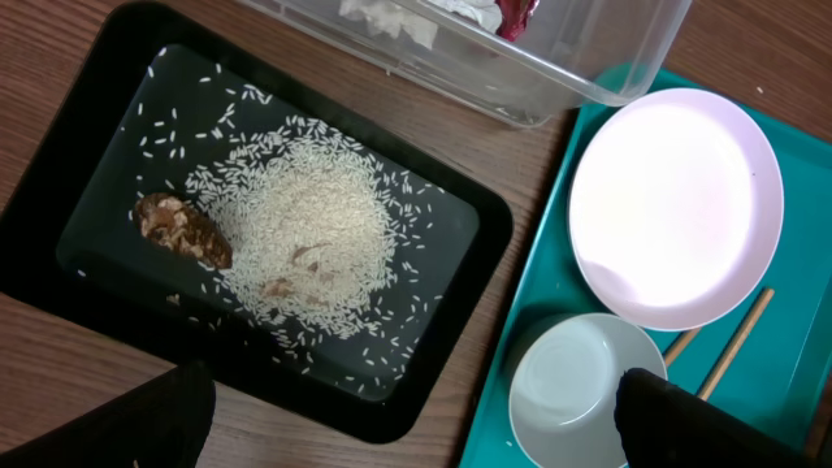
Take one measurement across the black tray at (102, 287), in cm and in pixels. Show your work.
Physical size ~ 27.0 cm
Edge pixels: (49, 130), (452, 346)
Size in the image = sqrt((452 - 49)**2 + (346 - 130)**2) = 457 px
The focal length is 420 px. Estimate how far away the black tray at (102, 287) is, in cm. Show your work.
Distance = focal length * physical size / size in the image = 420 * 27.0 / 457 = 24.8 cm
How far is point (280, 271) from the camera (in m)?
0.290
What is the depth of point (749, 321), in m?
0.359
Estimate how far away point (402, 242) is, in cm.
30.6
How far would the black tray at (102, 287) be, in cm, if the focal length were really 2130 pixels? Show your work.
Distance = focal length * physical size / size in the image = 2130 * 27.0 / 457 = 125.8 cm
